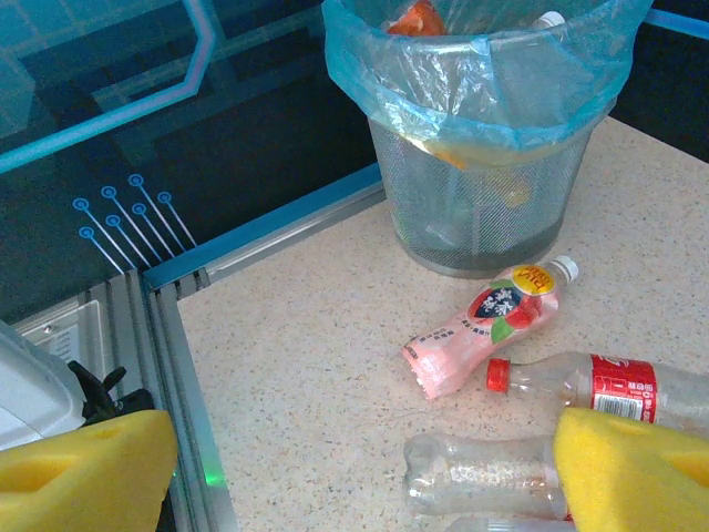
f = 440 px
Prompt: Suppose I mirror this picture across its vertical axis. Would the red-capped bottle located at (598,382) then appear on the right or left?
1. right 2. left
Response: 2

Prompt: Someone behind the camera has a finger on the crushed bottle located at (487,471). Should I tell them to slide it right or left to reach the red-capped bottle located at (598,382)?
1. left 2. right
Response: 2

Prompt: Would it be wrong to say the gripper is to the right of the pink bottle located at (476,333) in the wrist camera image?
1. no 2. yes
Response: 2

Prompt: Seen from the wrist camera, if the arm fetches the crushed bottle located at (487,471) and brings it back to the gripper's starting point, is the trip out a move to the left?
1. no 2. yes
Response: 1

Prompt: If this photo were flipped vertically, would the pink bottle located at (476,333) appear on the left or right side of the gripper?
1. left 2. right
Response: 2

